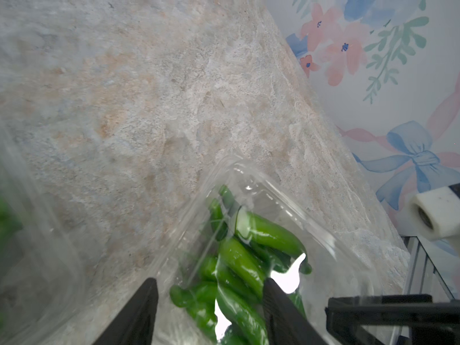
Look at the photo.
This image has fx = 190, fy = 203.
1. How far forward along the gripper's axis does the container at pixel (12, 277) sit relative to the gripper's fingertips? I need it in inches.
0.8in
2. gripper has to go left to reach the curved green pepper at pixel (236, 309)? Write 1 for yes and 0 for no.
0
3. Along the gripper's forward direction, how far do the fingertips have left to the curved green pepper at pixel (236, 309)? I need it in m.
0.022m
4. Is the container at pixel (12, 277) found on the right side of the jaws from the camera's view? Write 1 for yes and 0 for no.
0
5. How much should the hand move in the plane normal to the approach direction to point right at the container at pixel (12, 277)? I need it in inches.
left: 5.0in and down: 0.8in
